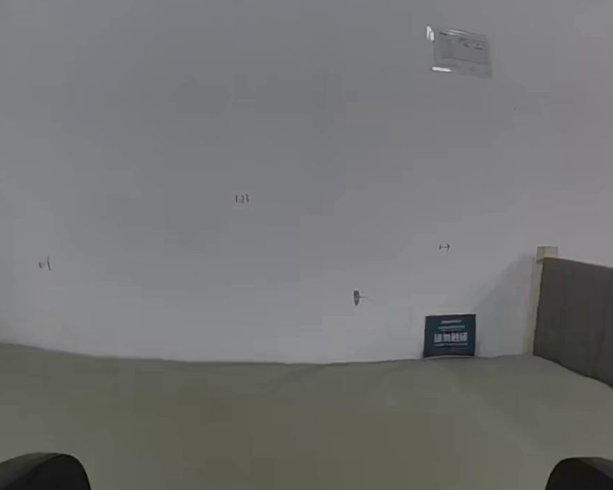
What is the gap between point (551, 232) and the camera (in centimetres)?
121.1

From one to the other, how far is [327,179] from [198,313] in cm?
54.1

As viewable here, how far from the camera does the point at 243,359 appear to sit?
1157 millimetres

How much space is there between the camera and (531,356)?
3.489 feet

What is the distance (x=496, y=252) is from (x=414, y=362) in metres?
0.445

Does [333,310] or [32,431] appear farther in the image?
[333,310]

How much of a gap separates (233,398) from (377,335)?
1.676 feet

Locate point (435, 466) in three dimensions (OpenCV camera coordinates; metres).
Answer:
(0.209, 0.362, 0.573)

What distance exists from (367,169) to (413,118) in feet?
0.713

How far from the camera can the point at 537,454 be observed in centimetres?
55.9

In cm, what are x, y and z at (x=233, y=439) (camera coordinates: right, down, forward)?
(-13.7, 35.4, 67.5)

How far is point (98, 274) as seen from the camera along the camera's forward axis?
111.5cm

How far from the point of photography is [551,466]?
0.517 meters

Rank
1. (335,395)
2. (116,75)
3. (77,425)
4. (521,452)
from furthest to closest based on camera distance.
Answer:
(116,75) > (335,395) > (77,425) > (521,452)

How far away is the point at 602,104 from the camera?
3.950ft

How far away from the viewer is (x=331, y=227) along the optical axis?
1158 mm

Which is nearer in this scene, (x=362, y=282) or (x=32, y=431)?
(x=32, y=431)

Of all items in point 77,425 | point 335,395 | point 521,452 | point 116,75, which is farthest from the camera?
point 116,75

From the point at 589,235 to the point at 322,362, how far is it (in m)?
1.051

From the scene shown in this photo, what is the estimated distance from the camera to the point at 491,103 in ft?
3.849

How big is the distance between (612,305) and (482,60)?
0.863m

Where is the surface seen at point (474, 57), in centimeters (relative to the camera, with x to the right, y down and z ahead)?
(54.3, -62.3, 116.0)
